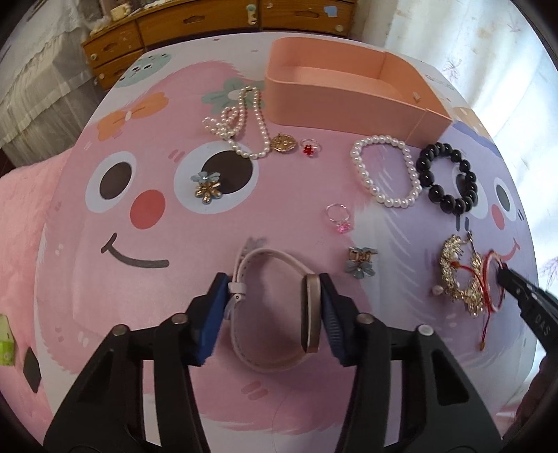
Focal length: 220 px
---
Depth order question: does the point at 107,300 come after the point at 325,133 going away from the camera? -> no
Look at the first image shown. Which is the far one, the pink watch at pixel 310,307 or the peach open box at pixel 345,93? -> the peach open box
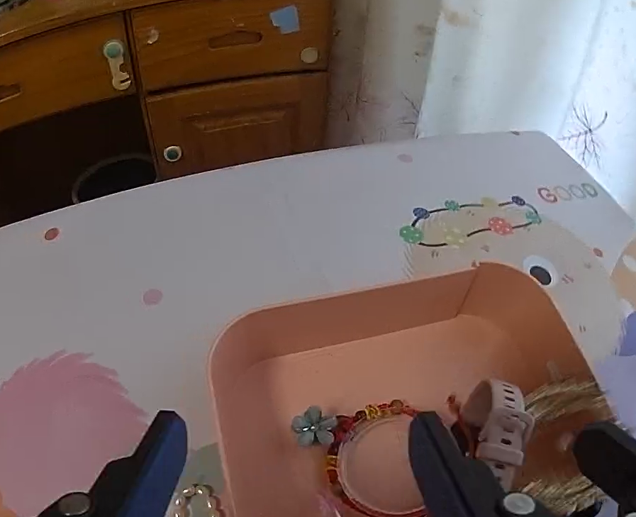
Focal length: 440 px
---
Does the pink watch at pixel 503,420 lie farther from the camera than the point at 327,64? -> no
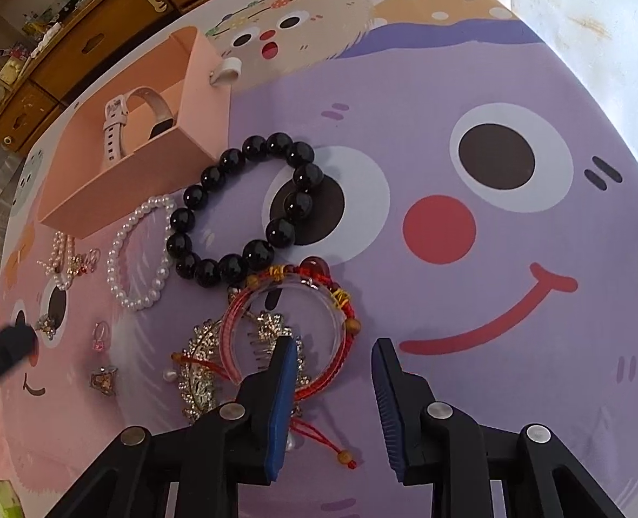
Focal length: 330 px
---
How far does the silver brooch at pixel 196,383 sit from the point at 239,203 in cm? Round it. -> 10 centimetres
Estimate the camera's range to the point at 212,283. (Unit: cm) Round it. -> 17 centimetres
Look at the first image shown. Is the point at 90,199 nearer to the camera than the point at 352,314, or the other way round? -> the point at 352,314
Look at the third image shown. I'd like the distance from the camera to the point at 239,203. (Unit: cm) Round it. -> 19 centimetres
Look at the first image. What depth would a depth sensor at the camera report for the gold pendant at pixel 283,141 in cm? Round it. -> 17 centimetres
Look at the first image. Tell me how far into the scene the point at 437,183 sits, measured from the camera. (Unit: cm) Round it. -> 16 centimetres
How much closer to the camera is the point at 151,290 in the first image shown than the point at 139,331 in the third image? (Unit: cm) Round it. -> 6 centimetres
